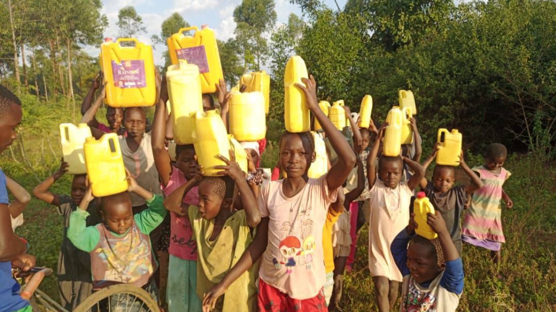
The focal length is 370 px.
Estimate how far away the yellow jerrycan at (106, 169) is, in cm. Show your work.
Edges: (91, 136), (104, 196)
Actual size ≈ 36.5 cm
Size in the image = √((104 − 91)² + (196 − 136)²) = 61 px
Distance = focal length × actual size / size in the image = 370 × 36.5 / 61 = 221.4 cm
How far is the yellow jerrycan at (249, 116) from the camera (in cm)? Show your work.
Edges: (247, 92), (247, 141)
Actual size ≈ 32.8 cm
Size in the image = 141 − 92 = 49 px
Distance = focal length × actual size / size in the image = 370 × 32.8 / 49 = 247.7 cm
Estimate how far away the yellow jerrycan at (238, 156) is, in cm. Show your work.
Edges: (231, 135), (246, 173)
Actual size ≈ 24.0 cm
Size in the image = √((246 − 231)² + (173 − 135)²) = 41 px
Distance = focal length × actual size / size in the image = 370 × 24.0 / 41 = 216.6 cm
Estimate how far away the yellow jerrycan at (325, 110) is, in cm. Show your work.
Edges: (325, 100), (317, 131)
Actual size ≈ 35.2 cm
Size in the image = √((325 − 317)² + (131 − 100)²) = 32 px
Distance = focal length × actual size / size in the image = 370 × 35.2 / 32 = 407.0 cm
